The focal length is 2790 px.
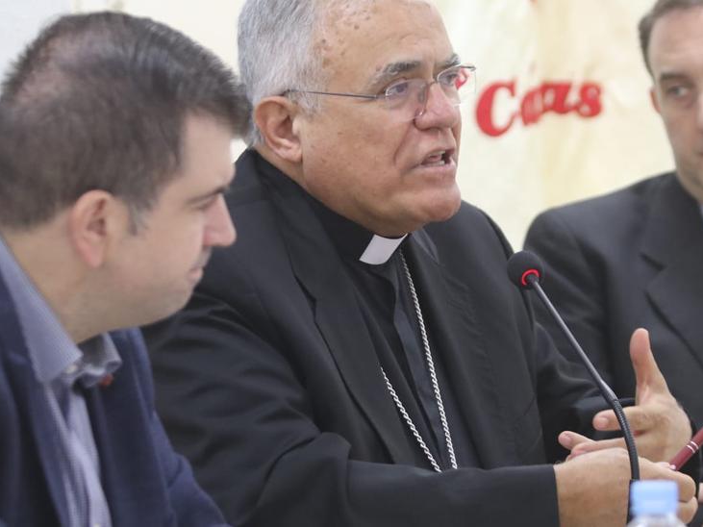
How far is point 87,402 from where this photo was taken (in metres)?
3.54

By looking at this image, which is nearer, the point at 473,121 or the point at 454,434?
the point at 454,434

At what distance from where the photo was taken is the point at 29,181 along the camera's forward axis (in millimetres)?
3169

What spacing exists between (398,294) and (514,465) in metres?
0.41

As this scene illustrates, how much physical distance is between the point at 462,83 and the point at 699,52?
1.40 m

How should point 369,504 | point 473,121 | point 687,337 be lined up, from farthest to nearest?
point 473,121 > point 687,337 > point 369,504

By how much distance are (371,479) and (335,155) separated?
87 centimetres

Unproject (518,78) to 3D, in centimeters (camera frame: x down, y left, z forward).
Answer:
(-58, -53, 875)

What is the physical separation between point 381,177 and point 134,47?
1.69m

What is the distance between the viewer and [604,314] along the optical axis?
257 inches

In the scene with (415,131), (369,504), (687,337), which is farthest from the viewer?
(687,337)

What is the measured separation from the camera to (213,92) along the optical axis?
3.40 meters

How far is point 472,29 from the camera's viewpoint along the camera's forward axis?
838 centimetres

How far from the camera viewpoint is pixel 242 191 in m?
4.95

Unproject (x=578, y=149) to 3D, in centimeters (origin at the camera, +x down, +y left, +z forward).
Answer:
(-38, -76, 929)

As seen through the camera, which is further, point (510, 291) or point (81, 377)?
point (510, 291)

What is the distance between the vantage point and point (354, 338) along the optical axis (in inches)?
185

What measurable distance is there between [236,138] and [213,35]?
126 inches

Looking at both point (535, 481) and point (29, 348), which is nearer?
point (29, 348)

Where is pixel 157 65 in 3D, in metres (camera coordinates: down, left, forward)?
(-0.23, 0.23, 3.27)

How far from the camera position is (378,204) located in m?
4.94

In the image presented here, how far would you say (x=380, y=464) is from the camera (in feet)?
14.4

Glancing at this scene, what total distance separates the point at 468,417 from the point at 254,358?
77cm
